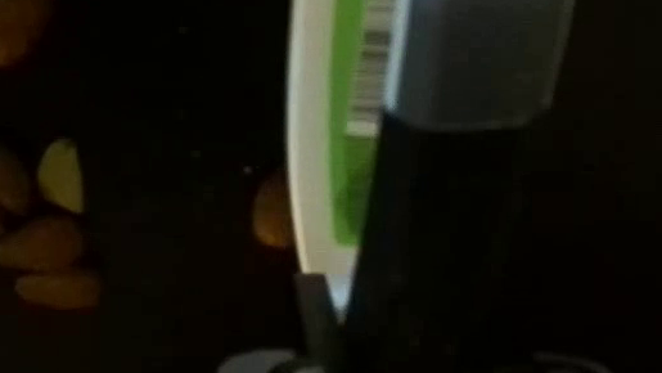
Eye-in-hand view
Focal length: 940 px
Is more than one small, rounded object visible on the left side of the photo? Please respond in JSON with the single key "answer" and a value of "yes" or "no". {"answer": "yes"}
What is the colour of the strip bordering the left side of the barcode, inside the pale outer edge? Bright green
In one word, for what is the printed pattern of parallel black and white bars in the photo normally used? Scanning
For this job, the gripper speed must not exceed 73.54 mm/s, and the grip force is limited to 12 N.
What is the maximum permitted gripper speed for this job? The maximum permitted gripper speed is 73.54 mm/s.
Of the spot at 79,295 and the spot at 327,261, which lies nearer to the camera? The spot at 327,261.
